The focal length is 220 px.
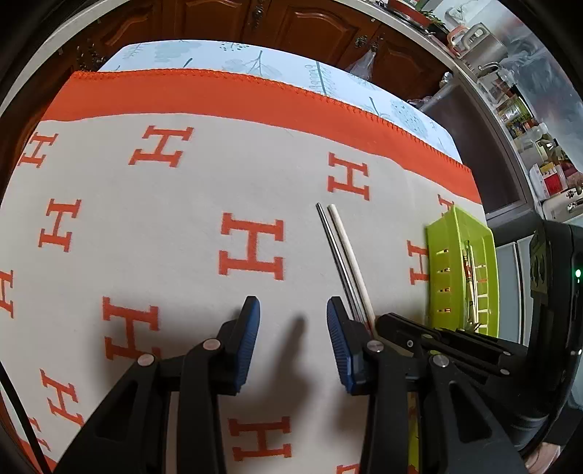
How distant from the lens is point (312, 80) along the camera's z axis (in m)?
0.24

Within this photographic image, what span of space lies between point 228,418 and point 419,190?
0.990 feet

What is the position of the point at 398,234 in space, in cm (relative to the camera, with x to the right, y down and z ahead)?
(10.7, -1.3, 20.4)

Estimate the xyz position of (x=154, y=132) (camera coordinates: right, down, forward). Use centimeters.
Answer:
(-12.1, -10.2, 15.3)

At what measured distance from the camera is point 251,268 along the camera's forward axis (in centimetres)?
15.3

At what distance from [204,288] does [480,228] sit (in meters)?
0.32

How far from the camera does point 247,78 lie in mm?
202

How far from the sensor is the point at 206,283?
14.1 centimetres

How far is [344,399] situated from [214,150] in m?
0.23

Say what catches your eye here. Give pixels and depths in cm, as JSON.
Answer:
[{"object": "white chopstick", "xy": [350, 252], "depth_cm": 18.0}, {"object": "lime green tray", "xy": [452, 233], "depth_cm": 18.3}]

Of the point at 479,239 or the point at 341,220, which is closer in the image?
the point at 341,220

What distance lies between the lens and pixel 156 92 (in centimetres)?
16.3

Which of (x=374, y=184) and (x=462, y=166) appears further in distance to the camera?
(x=462, y=166)

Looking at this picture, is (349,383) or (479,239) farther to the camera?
(479,239)

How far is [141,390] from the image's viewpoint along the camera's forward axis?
0.165 ft

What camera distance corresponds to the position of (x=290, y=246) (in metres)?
0.17

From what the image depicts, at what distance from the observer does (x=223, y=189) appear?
0.16 m

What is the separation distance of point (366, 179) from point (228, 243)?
14.7 centimetres
